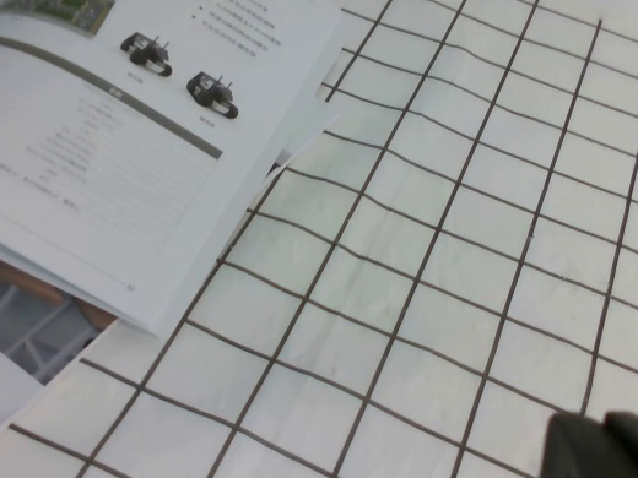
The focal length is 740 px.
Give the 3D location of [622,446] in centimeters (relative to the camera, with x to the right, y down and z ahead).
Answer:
(4.1, 2.8, 10.1)

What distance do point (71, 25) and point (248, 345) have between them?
8.28 inches

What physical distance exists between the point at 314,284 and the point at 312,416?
72 mm

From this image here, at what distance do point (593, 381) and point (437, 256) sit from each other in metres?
0.100

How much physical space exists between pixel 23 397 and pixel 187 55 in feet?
0.715

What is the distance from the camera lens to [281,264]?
1.263 ft

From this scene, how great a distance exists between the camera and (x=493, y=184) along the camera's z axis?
0.444m

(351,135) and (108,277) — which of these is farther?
(351,135)

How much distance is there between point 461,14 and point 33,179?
329 mm

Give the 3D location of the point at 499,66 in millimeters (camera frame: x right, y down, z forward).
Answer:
(121, -115, 511)

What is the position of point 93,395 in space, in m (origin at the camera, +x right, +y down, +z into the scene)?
(-0.100, 0.069, 0.327)

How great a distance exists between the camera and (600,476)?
0.094m

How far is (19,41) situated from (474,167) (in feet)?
0.871

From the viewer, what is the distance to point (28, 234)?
0.336 metres

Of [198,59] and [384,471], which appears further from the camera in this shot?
[198,59]

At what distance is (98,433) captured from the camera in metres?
0.317

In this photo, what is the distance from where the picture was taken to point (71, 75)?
0.396 meters

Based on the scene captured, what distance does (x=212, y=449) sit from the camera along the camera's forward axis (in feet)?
1.053

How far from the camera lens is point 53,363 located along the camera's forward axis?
1.085ft

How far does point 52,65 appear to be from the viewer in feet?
1.300

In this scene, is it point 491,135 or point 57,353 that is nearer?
point 57,353
